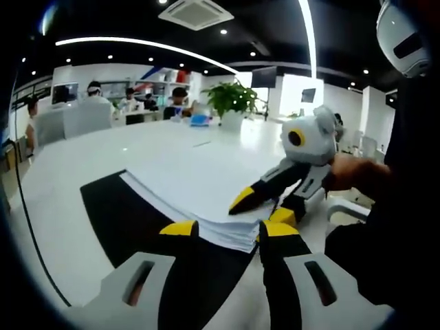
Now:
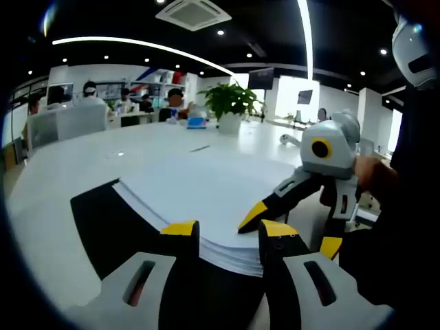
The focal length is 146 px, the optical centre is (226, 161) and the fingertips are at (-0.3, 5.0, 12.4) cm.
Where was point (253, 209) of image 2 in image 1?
[241, 193]
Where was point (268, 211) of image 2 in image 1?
[255, 194]
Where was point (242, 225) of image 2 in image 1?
[232, 206]
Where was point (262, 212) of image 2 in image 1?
[249, 194]
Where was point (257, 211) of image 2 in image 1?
[245, 194]
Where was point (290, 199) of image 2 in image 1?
[275, 185]
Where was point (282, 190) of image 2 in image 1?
[267, 177]
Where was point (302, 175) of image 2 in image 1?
[285, 164]
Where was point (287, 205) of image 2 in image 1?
[273, 191]
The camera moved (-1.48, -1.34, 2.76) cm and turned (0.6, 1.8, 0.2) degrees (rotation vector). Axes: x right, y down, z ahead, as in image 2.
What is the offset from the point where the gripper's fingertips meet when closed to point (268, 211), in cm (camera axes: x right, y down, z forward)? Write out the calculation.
Match in image 1: (255, 194)
Lens distortion: too large to triangulate
Depth by eye ≈ 17.3 cm
Right of the camera ≈ 5.3 cm
Down from the camera ≈ 6.4 cm
Offset = (right, down, depth) - fingertips = (5.3, 6.4, 17.3) - (-0.3, 5.0, 12.4) = (5.6, 1.4, 4.9) cm
Between the fingers? no
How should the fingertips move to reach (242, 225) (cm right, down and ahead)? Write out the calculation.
Match in image 1: (232, 206)
Lens distortion: too large to triangulate
Depth by eye ≈ 17.2 cm
Right of the camera ≈ 2.0 cm
Down from the camera ≈ 8.2 cm
Offset = (right, down, depth) - fingertips = (2.0, 8.2, 17.2) - (-0.3, 5.0, 12.4) = (2.3, 3.2, 4.8) cm
Between the fingers? no
